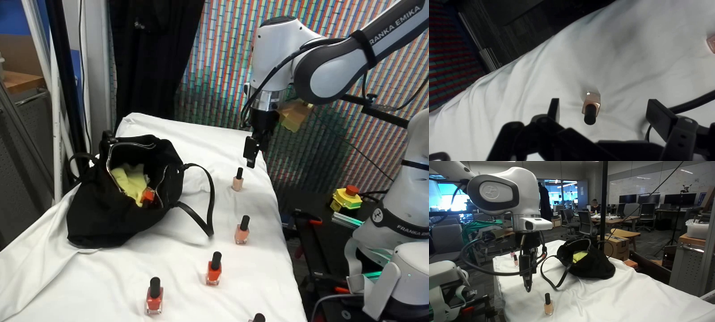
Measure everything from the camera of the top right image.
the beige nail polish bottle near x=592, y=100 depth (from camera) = 27.4 cm
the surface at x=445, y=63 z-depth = 97.2 cm
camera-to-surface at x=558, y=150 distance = 9.5 cm
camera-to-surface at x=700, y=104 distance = 27.6 cm
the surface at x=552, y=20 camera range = 114.8 cm
